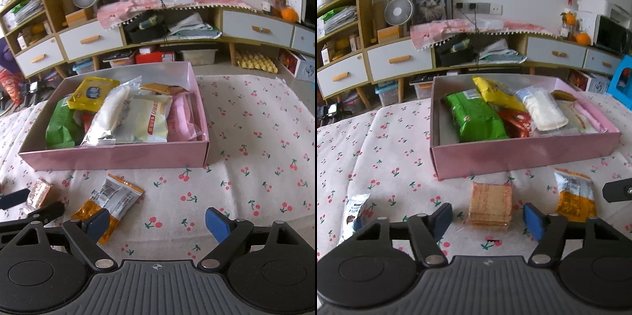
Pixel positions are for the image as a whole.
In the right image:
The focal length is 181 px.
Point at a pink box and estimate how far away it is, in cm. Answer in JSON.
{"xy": [525, 155], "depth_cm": 18.6}
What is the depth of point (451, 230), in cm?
14.8
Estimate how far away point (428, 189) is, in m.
0.177
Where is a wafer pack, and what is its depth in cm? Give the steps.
Location: (490, 206)
Opposite edges: (470, 203), (512, 206)
Apparent size = √((512 - 470)² + (206 - 203)²) = 42 px
True size ≈ 3.5 cm
Depth = focal length · true size / apparent size = 181 · 3.5 / 42 = 15.1 cm
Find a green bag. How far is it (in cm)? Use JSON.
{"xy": [474, 119], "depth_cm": 19.0}
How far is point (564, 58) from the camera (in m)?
0.966
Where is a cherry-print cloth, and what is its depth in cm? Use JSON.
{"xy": [392, 150], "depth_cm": 21.7}
